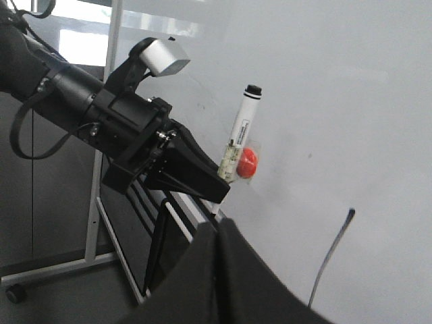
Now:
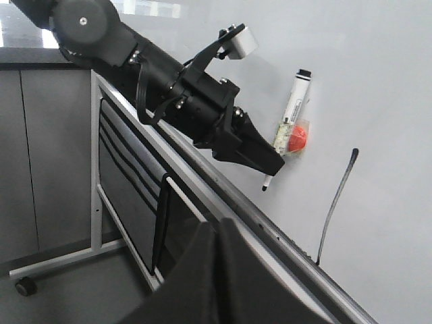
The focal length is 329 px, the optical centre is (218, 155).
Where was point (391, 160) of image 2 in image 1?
[385, 226]
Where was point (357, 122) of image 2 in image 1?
[354, 184]
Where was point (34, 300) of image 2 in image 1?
[23, 308]
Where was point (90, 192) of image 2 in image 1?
[88, 203]
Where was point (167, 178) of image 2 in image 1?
[166, 203]
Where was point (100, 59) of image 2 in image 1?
moved
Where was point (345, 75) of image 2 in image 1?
[345, 137]
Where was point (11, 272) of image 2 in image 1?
[2, 278]
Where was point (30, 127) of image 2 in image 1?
[36, 138]
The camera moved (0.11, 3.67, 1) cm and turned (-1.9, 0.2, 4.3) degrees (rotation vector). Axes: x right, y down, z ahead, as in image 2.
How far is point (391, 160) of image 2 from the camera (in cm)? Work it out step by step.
In image 1: (385, 226)
Lens distortion: small
With the camera's turn undone = (385, 226) rotated by (1.9, -0.2, -4.3) degrees = (387, 202)
Shift in y = 202 − 160 = 42 px
Pixels from centre = 202 − 155 = 47 px
Depth = (focal length × move down − pixels from centre × move ahead) / shift = (329 × 3.67 − 47 × 1) / 42 = (1207.43 − 47) / 42 = 1160.43 / 42 = 27.6 cm
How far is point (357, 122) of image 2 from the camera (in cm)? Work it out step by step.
In image 1: (354, 184)
Lens distortion: small
With the camera's turn undone = (354, 184) rotated by (1.9, -0.2, -4.3) degrees = (354, 163)
Shift in y = 163 − 122 = 41 px
Pixels from centre = 163 − 155 = 8 px
Depth = (focal length × move down − pixels from centre × move ahead) / shift = (329 × 3.67 − 8 × 1) / 41 = (1207.43 − 8) / 41 = 1199.43 / 41 = 29.3 cm
